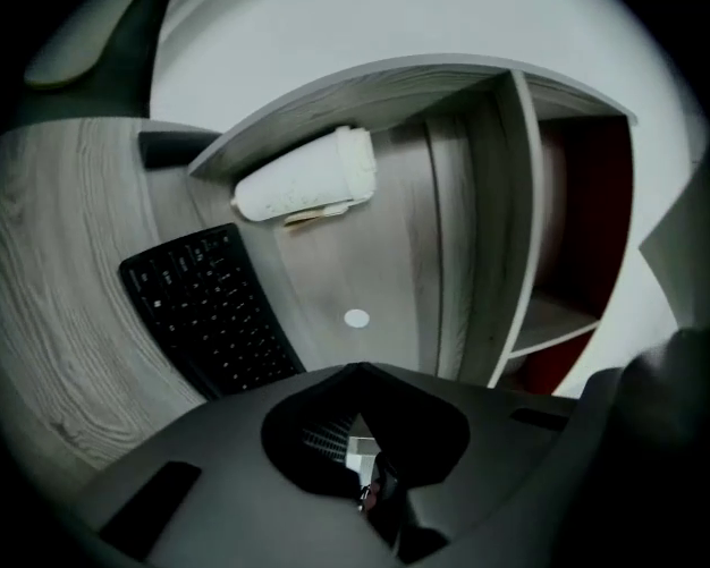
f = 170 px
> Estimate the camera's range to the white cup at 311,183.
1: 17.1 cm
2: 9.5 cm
1
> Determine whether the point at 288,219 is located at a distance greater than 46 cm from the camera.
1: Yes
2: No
2
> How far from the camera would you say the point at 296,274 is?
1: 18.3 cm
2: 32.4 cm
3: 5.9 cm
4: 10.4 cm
2
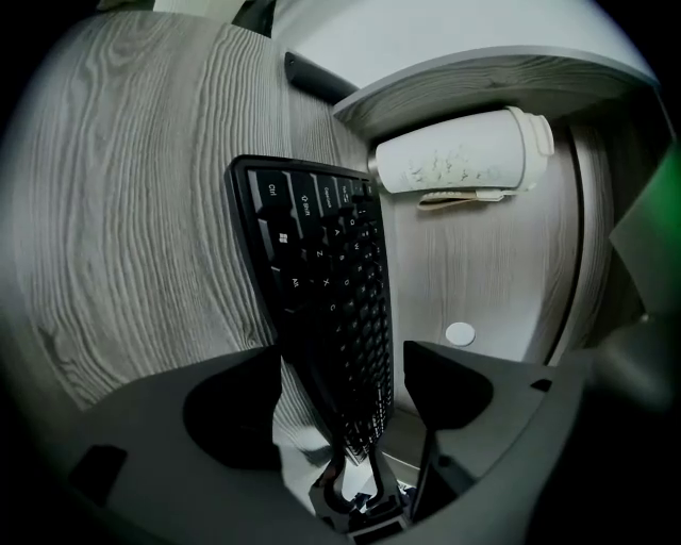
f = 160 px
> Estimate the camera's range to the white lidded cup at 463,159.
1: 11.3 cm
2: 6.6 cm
1
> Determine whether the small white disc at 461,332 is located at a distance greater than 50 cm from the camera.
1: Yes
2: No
2
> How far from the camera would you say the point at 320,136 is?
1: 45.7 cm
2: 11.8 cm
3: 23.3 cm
2
